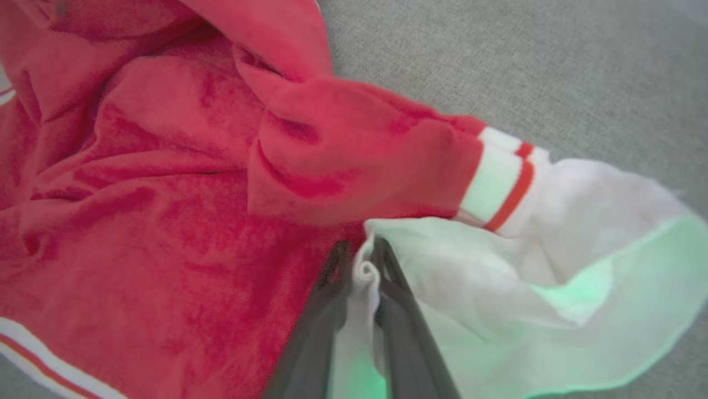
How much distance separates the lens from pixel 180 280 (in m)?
0.101

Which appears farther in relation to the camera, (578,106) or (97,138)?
(578,106)

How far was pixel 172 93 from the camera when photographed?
10.1 centimetres

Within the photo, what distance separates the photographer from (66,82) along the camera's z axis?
10.3cm

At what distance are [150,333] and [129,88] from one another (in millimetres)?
93

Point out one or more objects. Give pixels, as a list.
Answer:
- striped cuff band [506, 180]

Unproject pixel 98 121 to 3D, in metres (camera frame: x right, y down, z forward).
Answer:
(-0.102, -0.031, 0.105)

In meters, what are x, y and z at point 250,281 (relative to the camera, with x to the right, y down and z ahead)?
(-0.038, 0.031, 0.102)

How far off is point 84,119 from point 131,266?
0.219 feet

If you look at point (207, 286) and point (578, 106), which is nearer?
point (207, 286)

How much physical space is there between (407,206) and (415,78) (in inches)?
2.79

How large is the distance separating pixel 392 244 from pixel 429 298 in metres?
0.023

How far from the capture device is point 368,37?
0.453 feet

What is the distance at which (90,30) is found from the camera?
0.105 metres

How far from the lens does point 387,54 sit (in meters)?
0.135

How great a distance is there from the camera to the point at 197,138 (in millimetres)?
98

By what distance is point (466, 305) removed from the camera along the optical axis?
94 mm
